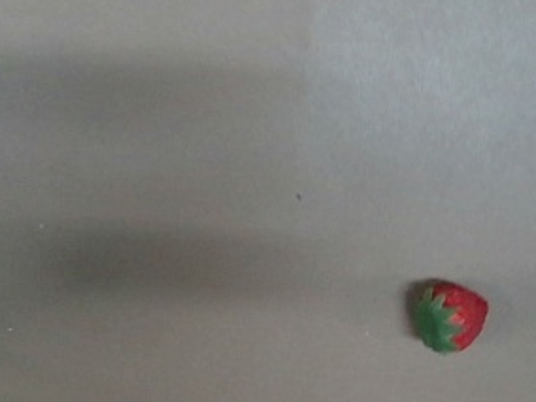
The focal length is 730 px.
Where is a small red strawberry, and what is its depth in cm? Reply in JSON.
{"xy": [450, 312], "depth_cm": 32.8}
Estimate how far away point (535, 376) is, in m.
0.358
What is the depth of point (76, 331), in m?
0.359
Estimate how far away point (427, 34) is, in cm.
34.1
